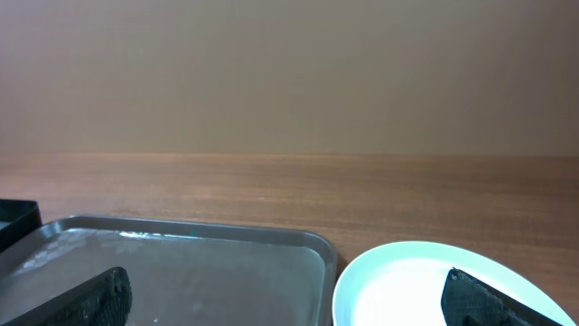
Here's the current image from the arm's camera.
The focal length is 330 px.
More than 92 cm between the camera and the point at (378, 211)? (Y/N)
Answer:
N
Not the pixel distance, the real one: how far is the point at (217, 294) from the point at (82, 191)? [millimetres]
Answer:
The distance is about 381 mm.
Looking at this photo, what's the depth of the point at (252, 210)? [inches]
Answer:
The depth is 18.4 in.
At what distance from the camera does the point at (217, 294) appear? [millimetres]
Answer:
Its depth is about 327 mm.
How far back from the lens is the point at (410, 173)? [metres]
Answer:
It's roughly 0.535 m from the lens.
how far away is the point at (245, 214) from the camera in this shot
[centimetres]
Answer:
I'd say 46.1 cm.
